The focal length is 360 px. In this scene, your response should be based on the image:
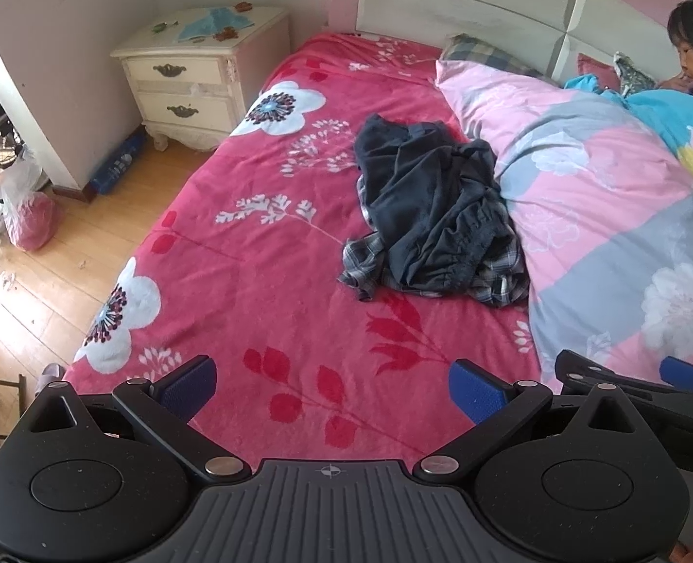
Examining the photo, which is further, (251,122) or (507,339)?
(251,122)

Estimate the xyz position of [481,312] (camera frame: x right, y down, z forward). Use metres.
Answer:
(0.217, 0.050, 0.555)

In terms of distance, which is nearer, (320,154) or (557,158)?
(557,158)

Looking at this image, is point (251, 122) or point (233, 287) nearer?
point (233, 287)

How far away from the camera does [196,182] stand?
2.173 feet

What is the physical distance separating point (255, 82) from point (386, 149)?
24.50 inches

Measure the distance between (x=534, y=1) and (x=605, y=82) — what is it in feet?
0.96

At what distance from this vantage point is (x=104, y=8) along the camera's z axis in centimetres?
81.7

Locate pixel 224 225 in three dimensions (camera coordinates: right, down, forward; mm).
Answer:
(-214, -99, 612)

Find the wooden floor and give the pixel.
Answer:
[15,296]

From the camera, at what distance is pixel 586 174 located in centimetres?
43.4

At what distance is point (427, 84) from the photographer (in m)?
0.82

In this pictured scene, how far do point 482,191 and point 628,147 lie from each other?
0.28 meters

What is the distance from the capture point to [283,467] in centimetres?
6.2

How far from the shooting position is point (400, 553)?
0.136 feet

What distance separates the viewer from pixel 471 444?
70 mm

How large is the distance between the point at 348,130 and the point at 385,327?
1.435ft

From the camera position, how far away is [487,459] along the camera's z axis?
0.07m
